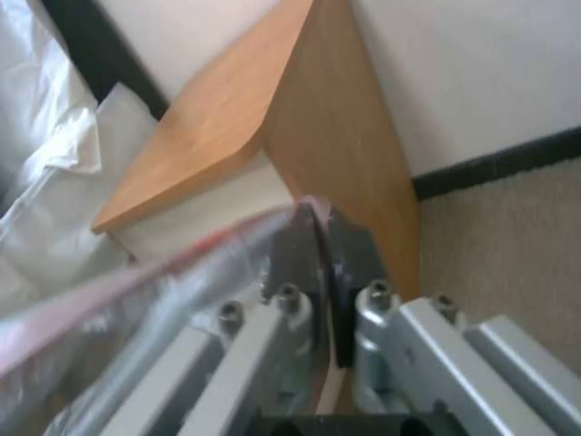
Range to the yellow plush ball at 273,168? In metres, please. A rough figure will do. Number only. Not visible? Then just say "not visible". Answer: not visible
How long would a straight line from the table at 242,115 to the point at 534,323 be? In metres, please. A rough figure will do. Number only. Not visible? Then just say "not visible". Answer: 0.52
